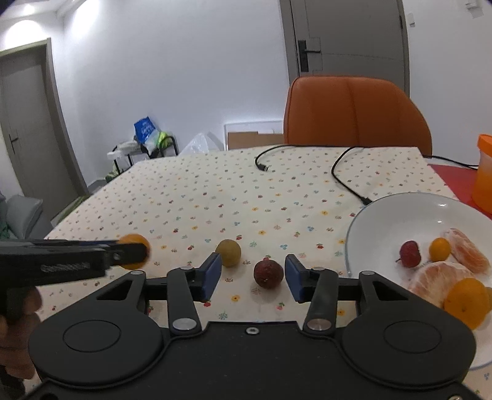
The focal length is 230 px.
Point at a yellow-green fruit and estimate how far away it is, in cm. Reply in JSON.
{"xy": [228, 252], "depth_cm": 20.9}
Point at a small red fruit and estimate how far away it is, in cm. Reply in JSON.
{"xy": [410, 254], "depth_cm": 16.3}
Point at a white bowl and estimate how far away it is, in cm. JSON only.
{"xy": [384, 215], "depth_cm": 20.5}
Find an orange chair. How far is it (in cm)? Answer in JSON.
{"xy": [354, 111], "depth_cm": 56.2}
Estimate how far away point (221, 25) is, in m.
1.25
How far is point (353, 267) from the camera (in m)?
0.15
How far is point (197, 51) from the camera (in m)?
1.38
